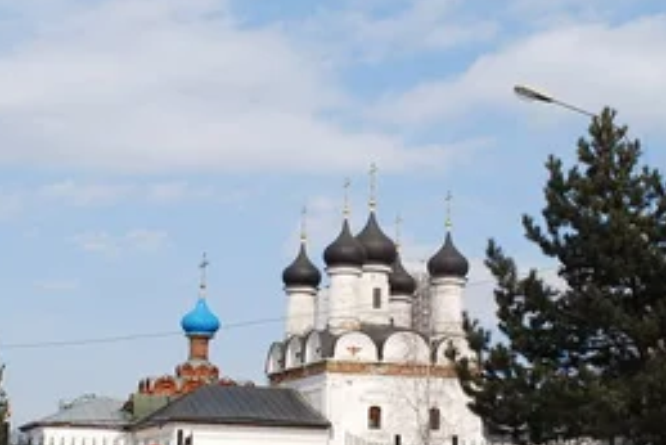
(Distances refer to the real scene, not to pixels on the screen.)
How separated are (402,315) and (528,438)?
52.9 meters

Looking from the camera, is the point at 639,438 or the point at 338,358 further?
the point at 338,358

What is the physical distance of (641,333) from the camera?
16002mm

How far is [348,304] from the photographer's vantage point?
65.1 m

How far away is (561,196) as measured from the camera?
56.0 feet

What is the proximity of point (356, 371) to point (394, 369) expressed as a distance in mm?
1962

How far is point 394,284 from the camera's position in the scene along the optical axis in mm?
69340

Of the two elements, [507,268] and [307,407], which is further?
[307,407]

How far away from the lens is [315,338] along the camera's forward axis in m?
64.2

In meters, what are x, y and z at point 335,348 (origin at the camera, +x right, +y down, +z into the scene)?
(0.13, 6.19, 62.27)

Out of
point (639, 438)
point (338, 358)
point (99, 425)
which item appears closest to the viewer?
point (639, 438)

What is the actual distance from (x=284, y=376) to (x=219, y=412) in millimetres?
9038

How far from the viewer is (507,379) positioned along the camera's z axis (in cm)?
1679

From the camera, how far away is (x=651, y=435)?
53.0 ft

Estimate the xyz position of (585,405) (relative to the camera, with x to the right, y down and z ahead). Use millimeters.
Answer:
(3122, 2264, 15724)

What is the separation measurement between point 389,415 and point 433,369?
3110mm

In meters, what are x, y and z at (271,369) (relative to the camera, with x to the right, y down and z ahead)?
(-3.35, 7.97, 68.90)

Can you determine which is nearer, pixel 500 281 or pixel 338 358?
pixel 500 281

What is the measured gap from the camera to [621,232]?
1627cm

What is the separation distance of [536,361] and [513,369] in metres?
0.33

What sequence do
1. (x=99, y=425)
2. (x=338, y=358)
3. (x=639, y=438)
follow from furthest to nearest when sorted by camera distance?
(x=99, y=425) > (x=338, y=358) > (x=639, y=438)

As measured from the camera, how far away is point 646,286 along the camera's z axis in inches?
656

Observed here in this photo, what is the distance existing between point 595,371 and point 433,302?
51.6m
